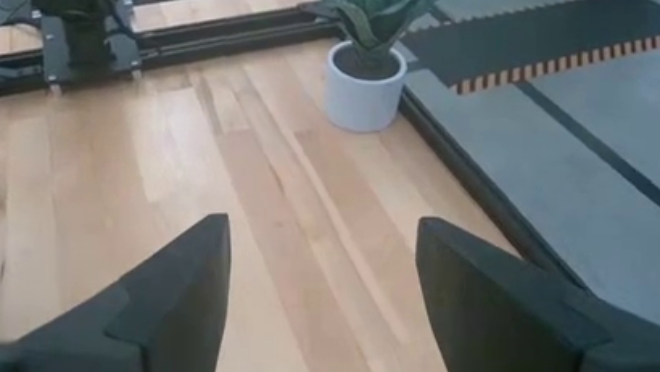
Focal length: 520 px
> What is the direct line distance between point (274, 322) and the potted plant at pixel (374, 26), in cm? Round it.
32 centimetres
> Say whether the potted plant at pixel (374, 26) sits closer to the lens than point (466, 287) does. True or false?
false
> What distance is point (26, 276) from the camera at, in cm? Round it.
47 centimetres
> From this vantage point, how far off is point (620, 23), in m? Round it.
2.80 metres
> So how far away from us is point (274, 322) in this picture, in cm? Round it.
46 centimetres
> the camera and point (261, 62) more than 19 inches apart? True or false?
true
